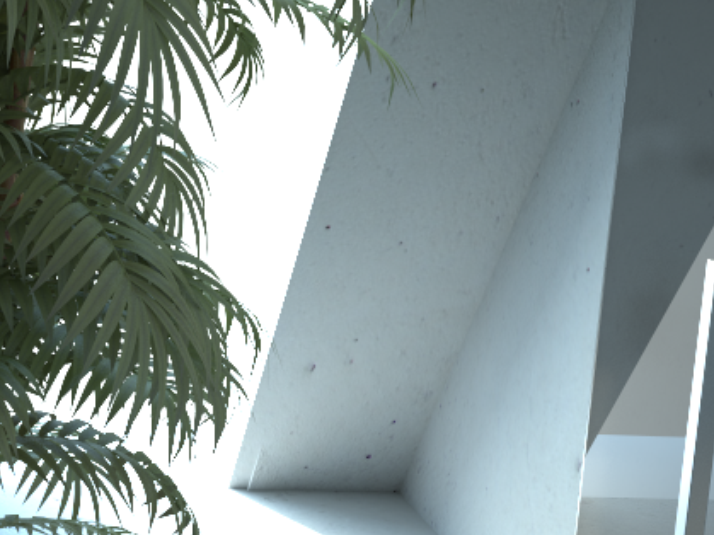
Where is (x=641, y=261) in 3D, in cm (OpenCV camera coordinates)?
(48, -1, 266)

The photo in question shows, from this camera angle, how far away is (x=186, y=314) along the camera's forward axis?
130 centimetres

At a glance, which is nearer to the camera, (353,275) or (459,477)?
(353,275)

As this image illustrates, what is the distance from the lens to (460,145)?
3025 millimetres

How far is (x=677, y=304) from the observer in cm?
253

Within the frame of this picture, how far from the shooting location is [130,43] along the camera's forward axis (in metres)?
1.19

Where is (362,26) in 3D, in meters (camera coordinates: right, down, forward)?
(0.00, -0.25, 1.54)

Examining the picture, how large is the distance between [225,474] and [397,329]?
0.68 meters

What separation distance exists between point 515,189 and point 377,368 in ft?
1.96

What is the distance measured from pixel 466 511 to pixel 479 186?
0.76 meters

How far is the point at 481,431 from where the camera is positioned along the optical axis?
3344 millimetres

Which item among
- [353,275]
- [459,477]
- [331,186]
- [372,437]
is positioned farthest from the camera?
[372,437]

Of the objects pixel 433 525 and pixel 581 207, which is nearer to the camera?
pixel 581 207

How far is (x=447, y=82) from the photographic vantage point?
9.51 ft

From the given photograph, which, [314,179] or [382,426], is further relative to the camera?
[382,426]

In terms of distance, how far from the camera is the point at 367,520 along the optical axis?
363cm

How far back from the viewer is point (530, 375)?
10.2ft

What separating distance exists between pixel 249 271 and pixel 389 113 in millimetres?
822

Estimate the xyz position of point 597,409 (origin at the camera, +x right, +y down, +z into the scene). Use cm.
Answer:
(43, 25, 280)

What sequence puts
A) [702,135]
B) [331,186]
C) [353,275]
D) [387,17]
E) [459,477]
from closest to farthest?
[702,135], [387,17], [331,186], [353,275], [459,477]

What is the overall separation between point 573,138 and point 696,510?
937 mm

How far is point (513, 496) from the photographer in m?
3.16

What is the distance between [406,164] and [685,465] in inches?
40.0
